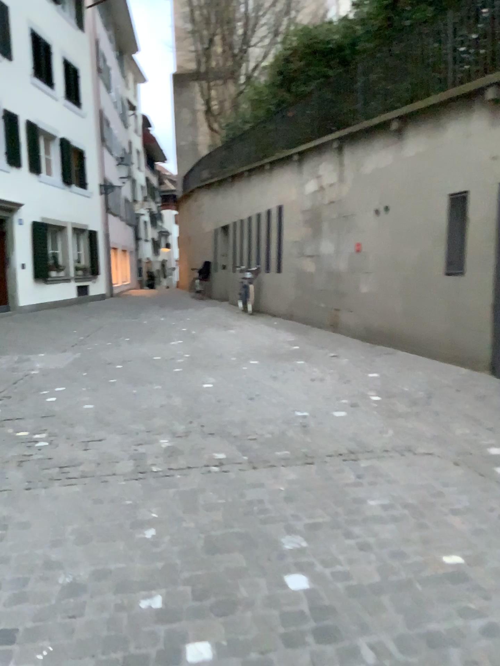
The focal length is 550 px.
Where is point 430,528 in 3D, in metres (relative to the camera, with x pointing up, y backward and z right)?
(-0.97, -2.64, 0.87)

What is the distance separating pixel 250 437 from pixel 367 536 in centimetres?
173

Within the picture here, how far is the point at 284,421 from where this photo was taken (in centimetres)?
460

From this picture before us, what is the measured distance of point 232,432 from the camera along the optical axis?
4.38 meters

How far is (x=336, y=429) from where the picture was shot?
14.2 ft

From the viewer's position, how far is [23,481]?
141 inches

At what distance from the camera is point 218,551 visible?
253cm

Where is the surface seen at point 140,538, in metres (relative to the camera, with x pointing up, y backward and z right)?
(-1.05, -2.70, -0.53)

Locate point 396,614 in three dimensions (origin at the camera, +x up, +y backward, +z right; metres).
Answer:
(-1.07, -2.03, 0.54)

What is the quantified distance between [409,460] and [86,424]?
2.76 metres

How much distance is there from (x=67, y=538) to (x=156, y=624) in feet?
2.99

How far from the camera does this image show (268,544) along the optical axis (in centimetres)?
258

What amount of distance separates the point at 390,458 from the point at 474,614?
162 cm

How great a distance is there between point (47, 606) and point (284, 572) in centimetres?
97

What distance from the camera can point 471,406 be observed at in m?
4.79

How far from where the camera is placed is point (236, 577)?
91.0 inches

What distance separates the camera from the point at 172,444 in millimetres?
4141
